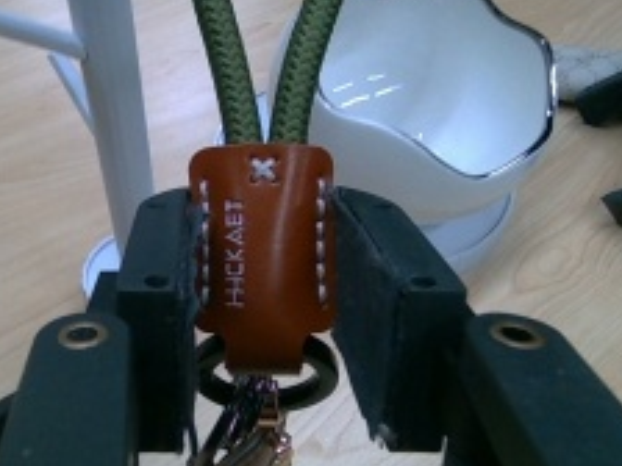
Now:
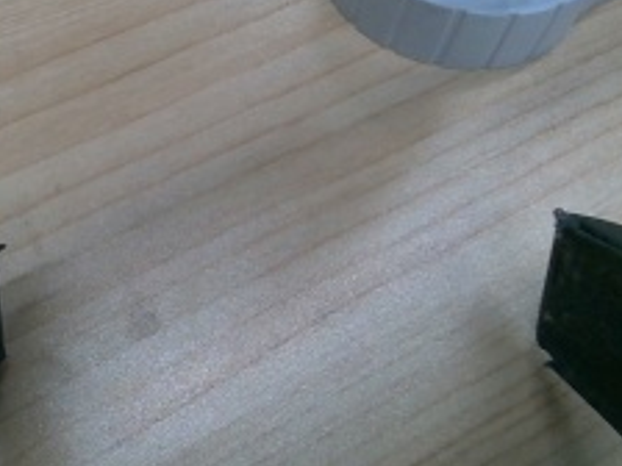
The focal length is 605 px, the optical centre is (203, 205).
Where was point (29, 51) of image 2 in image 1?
out of view
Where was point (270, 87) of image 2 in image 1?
hidden
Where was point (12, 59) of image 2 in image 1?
out of view
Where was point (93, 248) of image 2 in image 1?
out of view
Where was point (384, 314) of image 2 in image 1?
hidden
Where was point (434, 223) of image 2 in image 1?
hidden
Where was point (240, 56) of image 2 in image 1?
hidden
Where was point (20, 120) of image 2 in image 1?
out of view
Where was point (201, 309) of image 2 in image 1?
out of view
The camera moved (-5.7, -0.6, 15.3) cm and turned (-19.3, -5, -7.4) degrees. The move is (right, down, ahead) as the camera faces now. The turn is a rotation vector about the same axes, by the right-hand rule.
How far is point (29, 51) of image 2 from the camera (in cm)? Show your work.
Same point in image 1: out of view, so can't triangulate
Depth ≈ 12.8 cm
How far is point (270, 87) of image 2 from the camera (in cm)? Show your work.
Same point in image 1: hidden, so can't triangulate
Depth ≈ 12.4 cm
